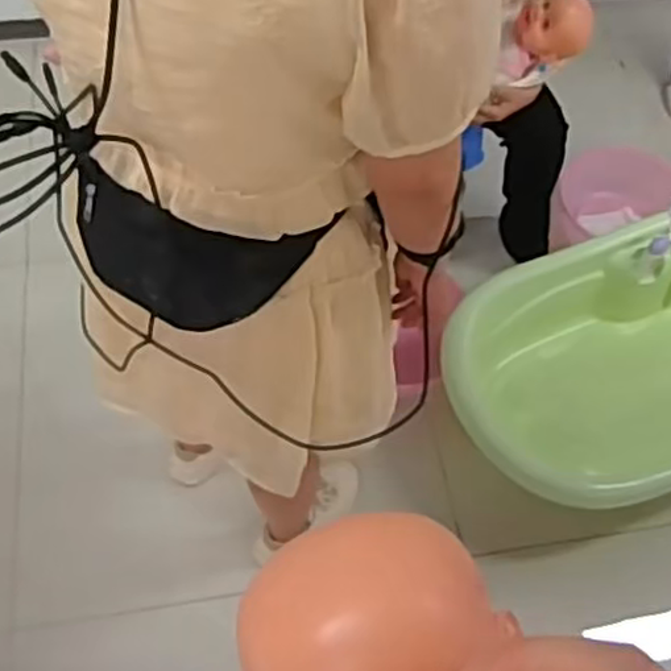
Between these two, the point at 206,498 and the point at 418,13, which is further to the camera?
the point at 206,498

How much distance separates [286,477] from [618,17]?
1.74m

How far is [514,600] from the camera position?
158.6 centimetres

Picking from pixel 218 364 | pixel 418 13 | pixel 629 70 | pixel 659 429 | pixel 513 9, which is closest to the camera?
pixel 418 13

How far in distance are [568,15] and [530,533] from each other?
3.031ft

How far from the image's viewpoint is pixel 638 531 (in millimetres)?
1536

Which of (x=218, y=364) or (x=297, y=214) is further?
(x=218, y=364)

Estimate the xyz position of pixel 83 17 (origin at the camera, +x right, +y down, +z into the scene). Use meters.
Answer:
(-0.188, -0.237, 0.623)

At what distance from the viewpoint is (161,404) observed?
3.468 ft

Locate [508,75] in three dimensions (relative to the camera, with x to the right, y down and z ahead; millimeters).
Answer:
(312, -469, 1500)

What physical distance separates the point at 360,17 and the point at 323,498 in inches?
41.68

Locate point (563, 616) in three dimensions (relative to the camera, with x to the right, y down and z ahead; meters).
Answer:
(0.431, 0.530, 1.579)

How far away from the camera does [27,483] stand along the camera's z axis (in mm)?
1536

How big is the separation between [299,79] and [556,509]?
3.788ft

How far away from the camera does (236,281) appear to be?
0.79 meters

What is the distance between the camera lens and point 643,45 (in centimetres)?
218.8

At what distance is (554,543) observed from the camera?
155.6 cm

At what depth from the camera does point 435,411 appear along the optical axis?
151.2cm

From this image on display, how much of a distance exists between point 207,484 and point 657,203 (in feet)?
3.87

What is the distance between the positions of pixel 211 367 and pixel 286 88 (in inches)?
15.88

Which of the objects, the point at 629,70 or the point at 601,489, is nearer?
the point at 601,489

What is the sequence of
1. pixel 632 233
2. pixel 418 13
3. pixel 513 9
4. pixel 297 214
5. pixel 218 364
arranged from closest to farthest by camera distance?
pixel 418 13
pixel 297 214
pixel 218 364
pixel 513 9
pixel 632 233

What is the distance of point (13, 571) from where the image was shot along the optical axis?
147.7cm
